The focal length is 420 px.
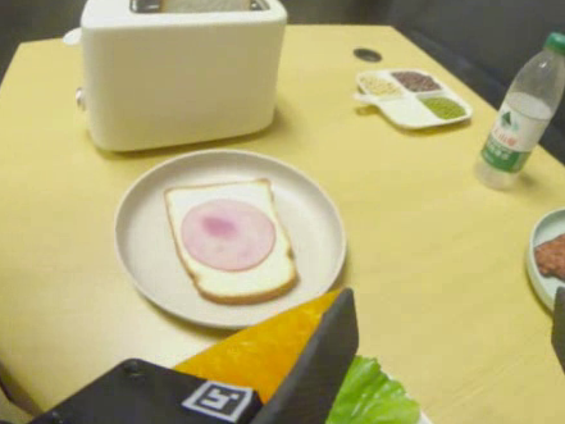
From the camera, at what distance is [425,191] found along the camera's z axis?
0.476 m

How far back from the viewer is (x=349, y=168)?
1.634 ft

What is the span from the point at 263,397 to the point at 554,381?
0.336m

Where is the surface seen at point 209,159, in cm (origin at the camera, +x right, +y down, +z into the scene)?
(-7.8, -5.7, 43.5)

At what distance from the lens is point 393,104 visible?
0.574 metres

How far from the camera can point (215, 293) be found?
341mm

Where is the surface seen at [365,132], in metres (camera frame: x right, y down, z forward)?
(0.111, -0.122, 0.547)

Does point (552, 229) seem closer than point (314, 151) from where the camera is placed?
Yes

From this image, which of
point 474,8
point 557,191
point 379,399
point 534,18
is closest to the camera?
point 379,399

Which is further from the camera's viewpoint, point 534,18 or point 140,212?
point 534,18

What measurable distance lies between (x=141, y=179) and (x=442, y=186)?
34.6 centimetres

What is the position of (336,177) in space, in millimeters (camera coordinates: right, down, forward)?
(63, -46, 486)

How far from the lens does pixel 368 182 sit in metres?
0.483

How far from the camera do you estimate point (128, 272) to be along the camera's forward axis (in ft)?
1.101

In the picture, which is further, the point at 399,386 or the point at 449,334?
the point at 449,334

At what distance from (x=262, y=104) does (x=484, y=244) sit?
30.9 centimetres

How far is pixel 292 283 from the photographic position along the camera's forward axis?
0.362 meters

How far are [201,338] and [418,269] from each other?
0.222 metres

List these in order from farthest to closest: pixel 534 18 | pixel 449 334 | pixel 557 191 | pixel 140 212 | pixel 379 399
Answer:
pixel 534 18 > pixel 557 191 > pixel 140 212 > pixel 449 334 > pixel 379 399

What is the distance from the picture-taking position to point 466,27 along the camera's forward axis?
72.4cm

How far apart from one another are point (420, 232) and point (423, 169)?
116 millimetres

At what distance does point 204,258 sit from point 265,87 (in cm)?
22.5

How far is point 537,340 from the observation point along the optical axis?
33.2 centimetres
